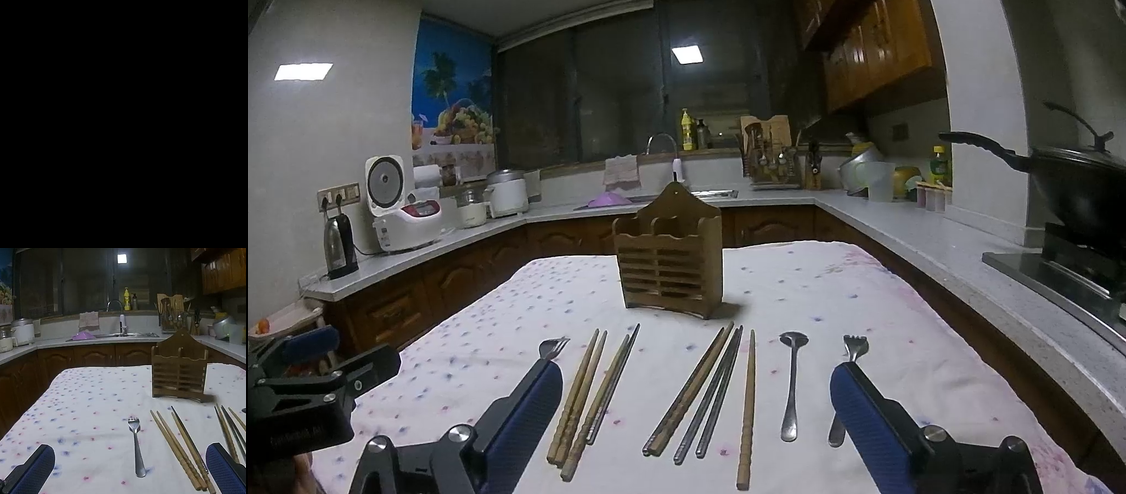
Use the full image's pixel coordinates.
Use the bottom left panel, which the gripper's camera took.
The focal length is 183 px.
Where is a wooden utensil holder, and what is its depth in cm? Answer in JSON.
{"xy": [179, 373], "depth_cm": 45.8}
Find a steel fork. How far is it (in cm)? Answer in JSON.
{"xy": [136, 444], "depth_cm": 31.6}
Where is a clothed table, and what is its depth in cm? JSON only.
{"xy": [94, 405], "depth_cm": 45.6}
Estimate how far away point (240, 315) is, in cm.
150.7
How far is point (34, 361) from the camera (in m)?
1.438
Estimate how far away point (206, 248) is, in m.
1.199
